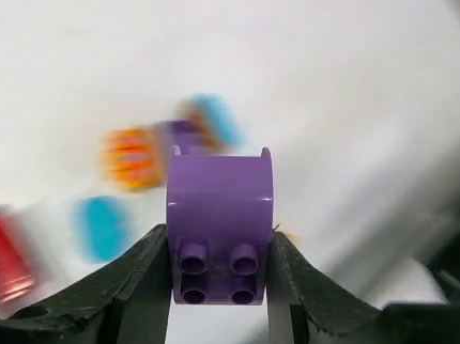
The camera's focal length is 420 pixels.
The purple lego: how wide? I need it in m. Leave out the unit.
0.03
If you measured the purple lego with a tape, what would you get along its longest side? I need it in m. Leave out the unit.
0.05
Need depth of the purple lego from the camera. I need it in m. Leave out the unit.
0.13
